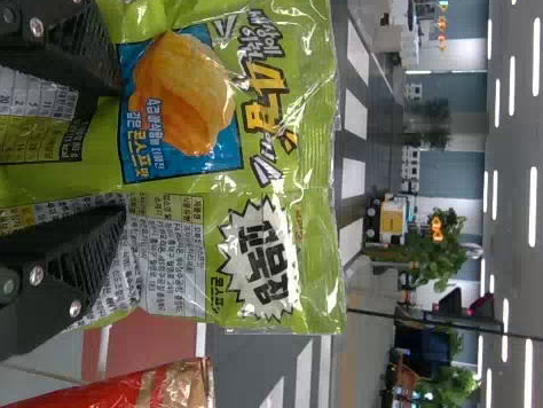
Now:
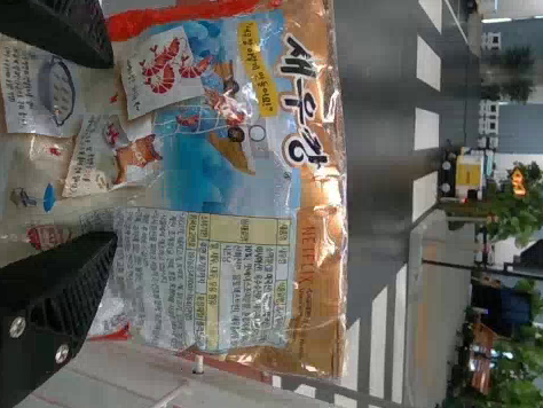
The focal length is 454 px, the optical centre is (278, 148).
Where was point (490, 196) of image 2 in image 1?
[412, 241]
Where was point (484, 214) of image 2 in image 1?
[405, 260]
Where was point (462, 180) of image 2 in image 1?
[386, 226]
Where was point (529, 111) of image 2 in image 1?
[447, 158]
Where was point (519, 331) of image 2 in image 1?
[438, 372]
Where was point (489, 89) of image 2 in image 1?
[411, 136]
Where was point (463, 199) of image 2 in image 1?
[386, 245]
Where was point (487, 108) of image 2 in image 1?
[409, 154]
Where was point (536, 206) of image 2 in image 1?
[453, 251]
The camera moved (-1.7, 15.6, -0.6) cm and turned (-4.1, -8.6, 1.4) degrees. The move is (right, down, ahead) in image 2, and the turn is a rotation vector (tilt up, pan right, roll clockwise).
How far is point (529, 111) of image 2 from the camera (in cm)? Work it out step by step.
Same point in image 1: (447, 158)
Lens distortion: small
Corrected for the turn = (447, 158) rotated by (4.1, 8.6, -1.4) degrees = (530, 120)
Shift in y = 120 - 111 = 9 px, too small to triangulate
Depth ≈ 677.6 cm
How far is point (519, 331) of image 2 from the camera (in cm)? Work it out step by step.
Same point in image 1: (438, 372)
Lens distortion: small
Corrected for the turn = (438, 372) rotated by (4.1, 8.6, -1.4) degrees = (518, 341)
Shift in y = 341 - 331 = 10 px
Pixels from centre = 341 - 148 = 193 px
Depth = (focal length × move down - pixels from centre × move ahead) / shift = (454 × 15.6 - 193 × (-0.6)) / 10 = (7082.4 - (-115.8)) / 10 = 7198.2 / 10 = 719.8 cm
